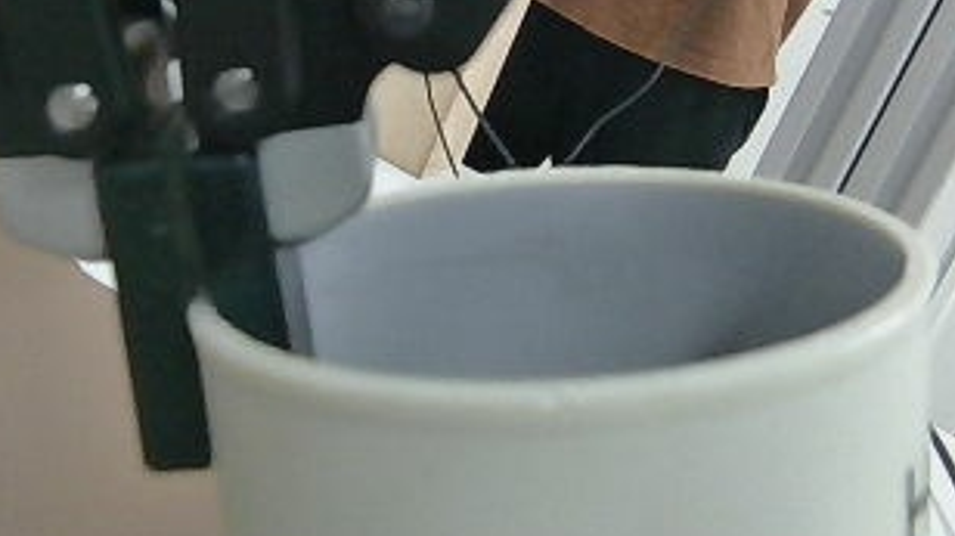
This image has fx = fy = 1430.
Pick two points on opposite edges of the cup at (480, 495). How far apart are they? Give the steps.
Real size: about 6.6 cm
Opposite edges: (221, 495), (925, 495)
Size in pixels = 925 - 221 = 704 px
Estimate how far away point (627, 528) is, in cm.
11.8
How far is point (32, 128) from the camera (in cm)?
14.1
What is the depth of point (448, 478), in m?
0.119
